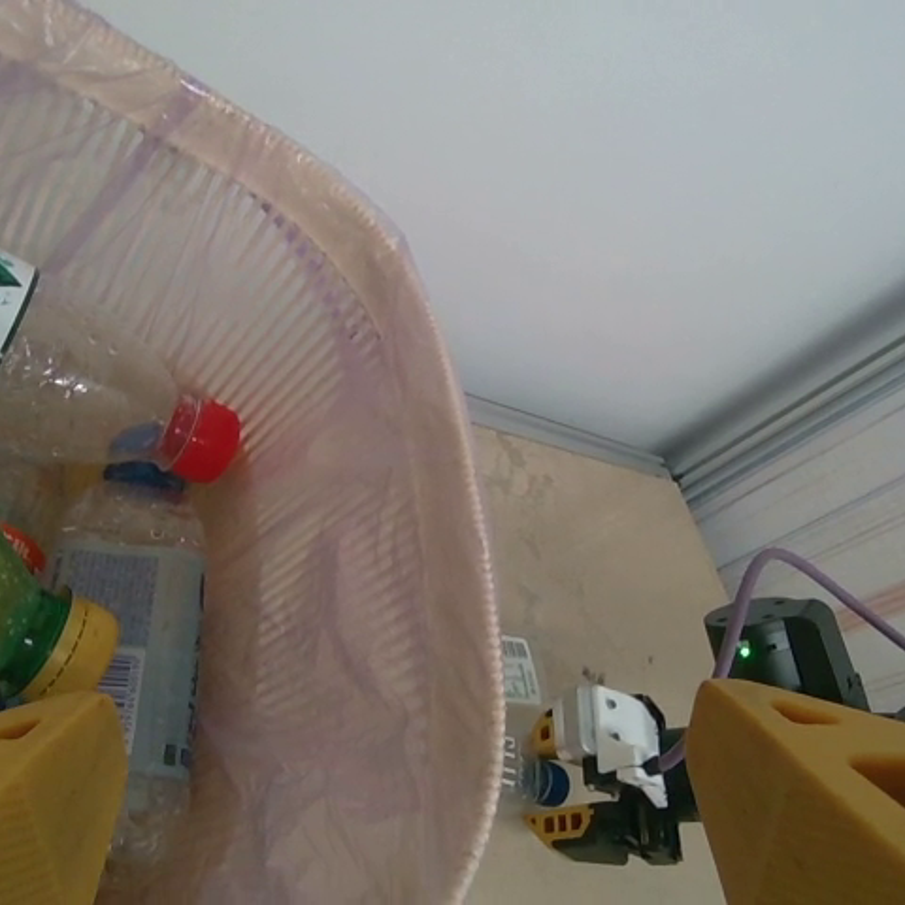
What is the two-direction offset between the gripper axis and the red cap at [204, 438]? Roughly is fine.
left by 7 centimetres, down by 5 centimetres
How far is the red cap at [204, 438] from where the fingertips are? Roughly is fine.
20 centimetres
